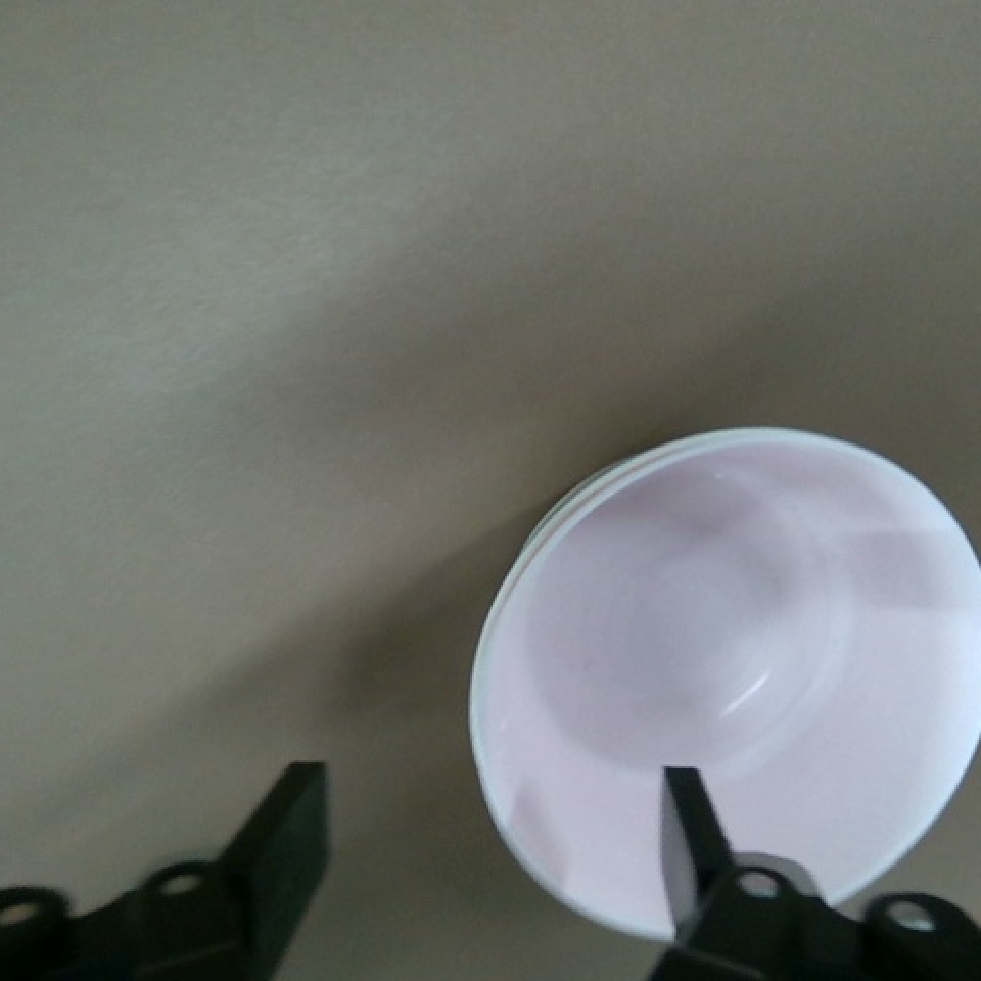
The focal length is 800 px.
What left/right and up/down correction puts the white bowl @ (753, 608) dead ahead of the jaws (inches)? Answer in JSON. Count left and up as positive. Answer: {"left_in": -2.7, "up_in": 1.0}
How far ahead along the tool axis is the white bowl from the TCP (inches)? Answer in JSON. Answer: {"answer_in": 2.4}
